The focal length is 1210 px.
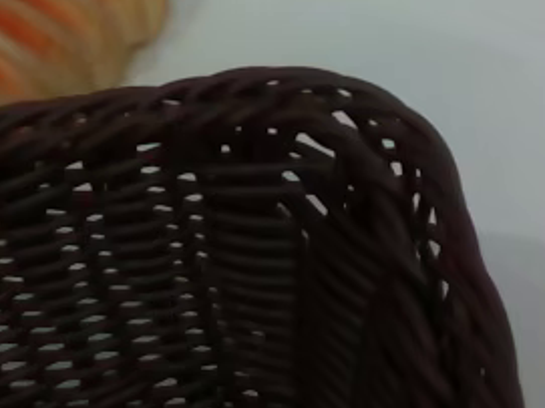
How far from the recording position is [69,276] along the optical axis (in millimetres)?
271

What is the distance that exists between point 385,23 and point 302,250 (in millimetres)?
144

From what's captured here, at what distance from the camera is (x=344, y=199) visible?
0.785ft

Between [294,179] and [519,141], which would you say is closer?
[294,179]

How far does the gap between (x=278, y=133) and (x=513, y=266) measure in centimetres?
10.2

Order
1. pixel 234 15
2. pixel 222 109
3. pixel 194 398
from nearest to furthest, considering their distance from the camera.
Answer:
pixel 222 109, pixel 194 398, pixel 234 15

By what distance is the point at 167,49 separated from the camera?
40.3cm

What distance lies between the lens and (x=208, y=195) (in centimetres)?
25.5

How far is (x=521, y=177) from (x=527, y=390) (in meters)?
0.06

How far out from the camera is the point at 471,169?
1.118ft

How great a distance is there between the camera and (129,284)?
0.904ft

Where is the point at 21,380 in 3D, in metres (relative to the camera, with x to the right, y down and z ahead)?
(-0.060, 0.043, 0.294)

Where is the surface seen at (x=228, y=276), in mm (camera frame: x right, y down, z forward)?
(-10, 16, 274)

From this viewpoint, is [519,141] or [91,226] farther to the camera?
[519,141]

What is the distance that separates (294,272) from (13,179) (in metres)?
0.06

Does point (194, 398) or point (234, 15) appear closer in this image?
point (194, 398)

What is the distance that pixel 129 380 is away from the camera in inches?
11.76

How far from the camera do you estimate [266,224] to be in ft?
0.84

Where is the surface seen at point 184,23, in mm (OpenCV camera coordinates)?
(-30, -61, 409)

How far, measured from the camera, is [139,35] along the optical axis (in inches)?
15.25

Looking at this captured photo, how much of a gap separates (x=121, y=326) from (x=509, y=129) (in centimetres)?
12.8

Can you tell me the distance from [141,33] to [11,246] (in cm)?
14.2

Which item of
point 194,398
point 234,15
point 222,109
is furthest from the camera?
point 234,15
